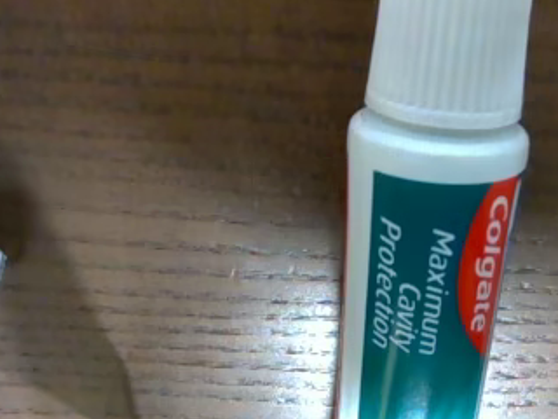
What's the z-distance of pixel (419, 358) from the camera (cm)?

about 7 cm

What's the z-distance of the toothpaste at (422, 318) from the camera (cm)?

about 7 cm

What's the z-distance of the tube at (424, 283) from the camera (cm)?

about 6 cm

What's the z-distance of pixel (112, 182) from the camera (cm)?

about 9 cm

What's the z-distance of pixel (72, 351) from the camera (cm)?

about 10 cm

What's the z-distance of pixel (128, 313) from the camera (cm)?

about 10 cm

